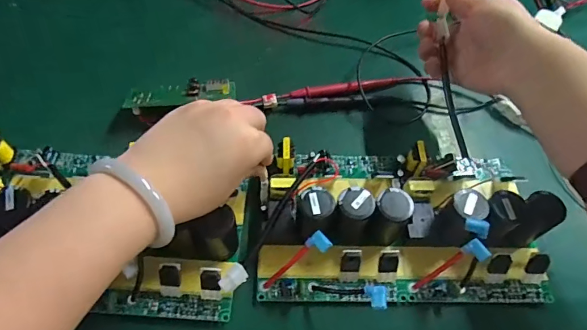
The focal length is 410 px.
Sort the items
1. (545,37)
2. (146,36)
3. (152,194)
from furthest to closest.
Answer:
(146,36) > (545,37) > (152,194)

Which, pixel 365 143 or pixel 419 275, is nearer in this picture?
pixel 419 275

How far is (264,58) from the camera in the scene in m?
0.584

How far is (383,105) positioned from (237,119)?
0.681 feet

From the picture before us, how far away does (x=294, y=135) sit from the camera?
413 millimetres

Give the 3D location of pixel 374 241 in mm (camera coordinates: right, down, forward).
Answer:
(70, 66, 352)

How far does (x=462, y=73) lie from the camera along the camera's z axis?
380 mm

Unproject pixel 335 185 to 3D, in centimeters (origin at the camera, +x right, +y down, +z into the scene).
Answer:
(3.9, 1.9, 38.5)

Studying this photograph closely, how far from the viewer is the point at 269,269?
1.132ft

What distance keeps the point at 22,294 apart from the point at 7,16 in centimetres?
42.6

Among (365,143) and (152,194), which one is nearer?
(152,194)

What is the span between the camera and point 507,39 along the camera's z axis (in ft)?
1.047

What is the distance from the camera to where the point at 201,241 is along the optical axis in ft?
1.055

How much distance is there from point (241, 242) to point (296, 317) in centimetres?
7.6

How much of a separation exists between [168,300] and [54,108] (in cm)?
31.2

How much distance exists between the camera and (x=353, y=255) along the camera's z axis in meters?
0.326

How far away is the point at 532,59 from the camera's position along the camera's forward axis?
0.304 m

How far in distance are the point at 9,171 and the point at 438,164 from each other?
0.391 metres

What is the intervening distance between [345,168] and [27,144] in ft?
1.198

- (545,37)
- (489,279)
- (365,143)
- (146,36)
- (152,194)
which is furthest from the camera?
(146,36)

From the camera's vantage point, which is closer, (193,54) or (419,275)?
(419,275)

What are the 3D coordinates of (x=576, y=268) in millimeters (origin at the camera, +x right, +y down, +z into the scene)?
(244, 89, 355)

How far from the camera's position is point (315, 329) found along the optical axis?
32.4 centimetres
